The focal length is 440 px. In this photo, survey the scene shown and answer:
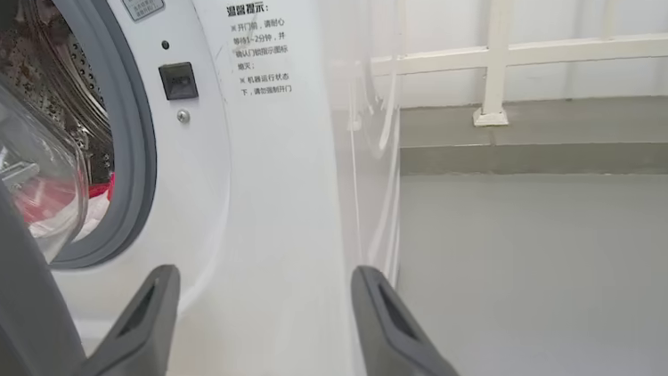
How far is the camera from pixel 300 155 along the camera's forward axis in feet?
0.85

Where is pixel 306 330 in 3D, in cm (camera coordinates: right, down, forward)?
(-2.1, 11.0, 33.2)

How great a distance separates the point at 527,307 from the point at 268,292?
0.54m

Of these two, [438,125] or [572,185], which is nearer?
[572,185]

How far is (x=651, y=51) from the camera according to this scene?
1.07m

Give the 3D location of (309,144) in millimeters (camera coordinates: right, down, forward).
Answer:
(-15, -25, 256)

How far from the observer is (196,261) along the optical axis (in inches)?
13.31

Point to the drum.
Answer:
(39, 39)

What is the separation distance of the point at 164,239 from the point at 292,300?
11.8 centimetres

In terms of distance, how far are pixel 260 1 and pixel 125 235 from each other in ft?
0.74

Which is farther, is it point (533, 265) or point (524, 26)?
point (524, 26)

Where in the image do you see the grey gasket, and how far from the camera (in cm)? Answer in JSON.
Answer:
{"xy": [128, 109], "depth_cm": 28.4}

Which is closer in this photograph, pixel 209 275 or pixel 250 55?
pixel 250 55

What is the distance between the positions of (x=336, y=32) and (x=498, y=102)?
1008 millimetres

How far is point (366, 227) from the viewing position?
0.37 metres

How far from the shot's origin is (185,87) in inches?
10.71

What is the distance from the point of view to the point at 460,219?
957 mm

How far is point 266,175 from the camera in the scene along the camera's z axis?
10.64 inches

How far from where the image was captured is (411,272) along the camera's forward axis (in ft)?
2.67
